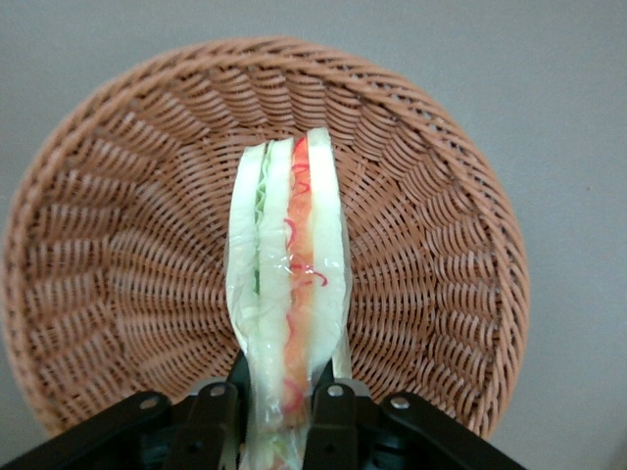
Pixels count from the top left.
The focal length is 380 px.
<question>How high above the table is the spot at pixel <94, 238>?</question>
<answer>2.2 cm</answer>
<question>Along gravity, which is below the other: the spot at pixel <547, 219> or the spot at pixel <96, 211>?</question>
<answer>the spot at pixel <547, 219></answer>
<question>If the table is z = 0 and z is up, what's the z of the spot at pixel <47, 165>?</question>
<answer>5.6 cm</answer>
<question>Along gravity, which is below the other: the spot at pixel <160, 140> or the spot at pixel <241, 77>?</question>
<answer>the spot at pixel <160, 140></answer>
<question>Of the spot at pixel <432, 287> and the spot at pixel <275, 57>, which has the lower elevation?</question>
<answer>the spot at pixel <432, 287></answer>
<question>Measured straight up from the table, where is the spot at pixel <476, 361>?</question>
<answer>4.8 cm</answer>
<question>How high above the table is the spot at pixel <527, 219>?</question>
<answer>0.0 cm</answer>
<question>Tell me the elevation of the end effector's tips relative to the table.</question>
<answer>10.1 cm</answer>
